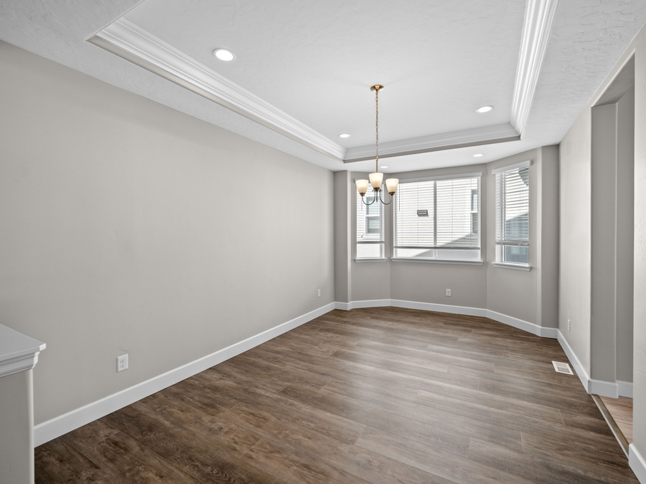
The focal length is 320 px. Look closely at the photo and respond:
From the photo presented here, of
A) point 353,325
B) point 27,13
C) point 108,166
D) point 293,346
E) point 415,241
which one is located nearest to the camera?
point 27,13

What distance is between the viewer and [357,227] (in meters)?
5.70

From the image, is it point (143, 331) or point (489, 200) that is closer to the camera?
point (143, 331)

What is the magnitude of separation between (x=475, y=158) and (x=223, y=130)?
3.55 m

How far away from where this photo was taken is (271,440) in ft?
6.95

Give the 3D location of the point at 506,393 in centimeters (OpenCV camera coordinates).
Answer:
(156, 129, 271)

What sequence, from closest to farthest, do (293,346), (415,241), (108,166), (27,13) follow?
(27,13), (108,166), (293,346), (415,241)

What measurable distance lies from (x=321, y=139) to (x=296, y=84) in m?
1.54

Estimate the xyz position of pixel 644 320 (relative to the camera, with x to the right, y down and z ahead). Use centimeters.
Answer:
(174, 43, 172)

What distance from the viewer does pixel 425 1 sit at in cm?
182

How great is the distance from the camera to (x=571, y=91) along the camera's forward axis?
98.1 inches

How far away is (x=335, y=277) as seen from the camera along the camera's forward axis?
5678mm

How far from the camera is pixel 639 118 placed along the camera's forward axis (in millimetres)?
1774

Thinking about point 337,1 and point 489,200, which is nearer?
point 337,1

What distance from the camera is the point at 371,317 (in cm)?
512

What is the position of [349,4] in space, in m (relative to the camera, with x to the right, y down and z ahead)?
(0.15, -1.37, 1.85)

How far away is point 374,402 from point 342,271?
10.2 feet

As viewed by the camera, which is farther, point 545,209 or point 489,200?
point 489,200

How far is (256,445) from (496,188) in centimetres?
466

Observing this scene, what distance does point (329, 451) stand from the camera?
2.01m

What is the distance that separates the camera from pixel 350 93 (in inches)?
118

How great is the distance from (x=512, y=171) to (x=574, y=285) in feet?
6.64

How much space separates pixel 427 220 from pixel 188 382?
4366mm
